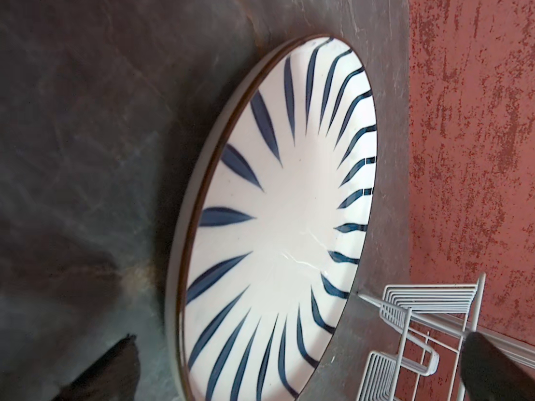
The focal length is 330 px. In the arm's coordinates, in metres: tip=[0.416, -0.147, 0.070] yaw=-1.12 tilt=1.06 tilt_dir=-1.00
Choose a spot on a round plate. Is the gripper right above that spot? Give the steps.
Round plate: at (276, 206)
Where the gripper would land: (158, 285)
Offset right in the image: about 0.066 m
Offset up in the image: about 0.004 m
Image right, in the arm's axes = (cos(yaw), sin(yaw)) = (cos(-1.12), sin(-1.12)) = (0.436, -0.900)
Image up, in the arm's axes = (-sin(yaw), cos(yaw)) = (0.900, 0.436)
Move = offset right * image right + offset up * image up = 0.066 * (0.436, -0.900) + 0.004 * (0.900, 0.436) = (0.032, -0.058) m
Target = tip + move = (0.416, -0.147) + (0.032, -0.058) = (0.448, -0.205) m
Distance to move = sqrt(0.032^2 + (-0.058)^2) = 0.066 m
Lined up (within 0.02 m)? 0.066 >= 0.02, so no
